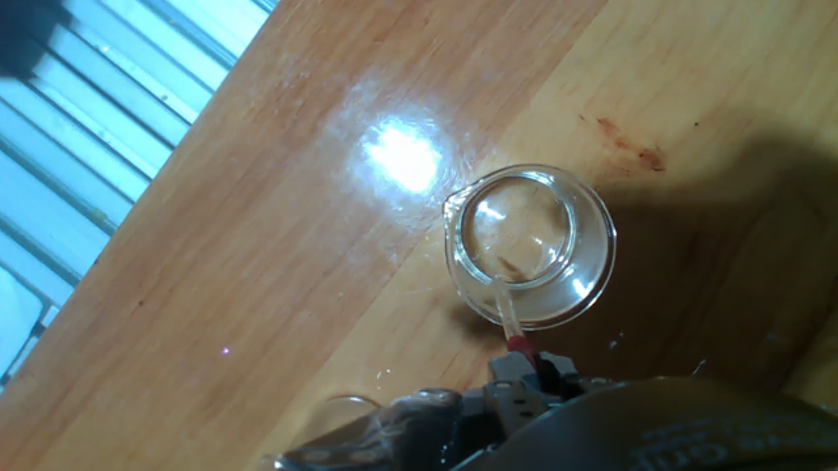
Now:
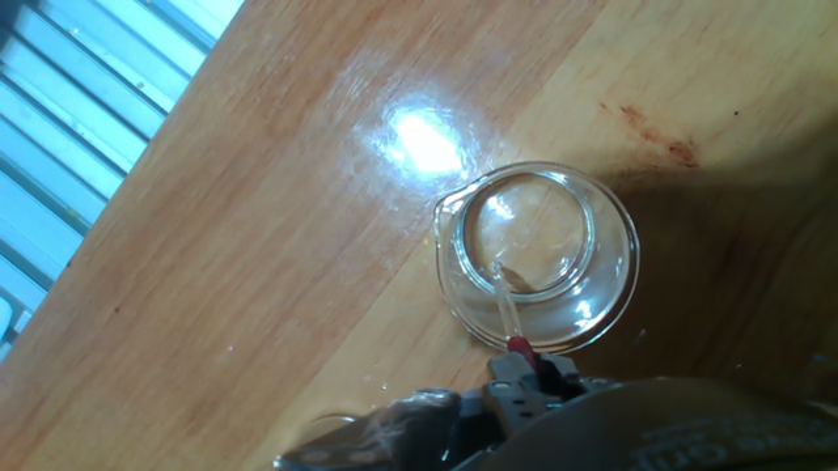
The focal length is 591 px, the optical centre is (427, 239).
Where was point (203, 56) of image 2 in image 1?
[225, 72]
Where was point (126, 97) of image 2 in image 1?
[152, 108]
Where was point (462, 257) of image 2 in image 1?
[461, 250]
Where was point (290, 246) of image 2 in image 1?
[303, 243]
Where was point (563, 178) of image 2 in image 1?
[551, 180]
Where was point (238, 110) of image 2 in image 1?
[257, 120]
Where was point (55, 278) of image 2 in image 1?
[82, 275]
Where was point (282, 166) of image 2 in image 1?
[296, 171]
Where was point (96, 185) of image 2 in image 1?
[123, 188]
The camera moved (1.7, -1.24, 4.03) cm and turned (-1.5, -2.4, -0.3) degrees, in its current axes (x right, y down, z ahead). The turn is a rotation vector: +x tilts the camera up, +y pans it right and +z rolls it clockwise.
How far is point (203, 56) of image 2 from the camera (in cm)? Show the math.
In image 1: (225, 72)
Lens distortion: small
Without the rotation = (225, 72) rotated by (1.5, 2.4, 0.3) degrees = (252, 57)
Parallax in x = 252 − 203 = 49 px
Pixels from centre = 252 − 427 = -175 px
Depth = (focal length × move right − pixels from centre × move ahead) / parallax = (591 × 1.7 − (-175) × 4.03) / 49 = (1004.7 − (-705.25)) / 49 = 1709.95 / 49 = 34.9 cm
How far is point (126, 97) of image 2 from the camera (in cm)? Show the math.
In image 1: (152, 108)
Lens distortion: small
Without the rotation = (152, 108) rotated by (1.5, 2.4, 0.3) degrees = (181, 93)
Parallax in x = 181 − 126 = 55 px
Pixels from centre = 181 − 427 = -246 px
Depth = (focal length × move right − pixels from centre × move ahead) / parallax = (591 × 1.7 − (-246) × 4.03) / 55 = (1004.7 − (-991.38)) / 55 = 1996.08 / 55 = 36.3 cm
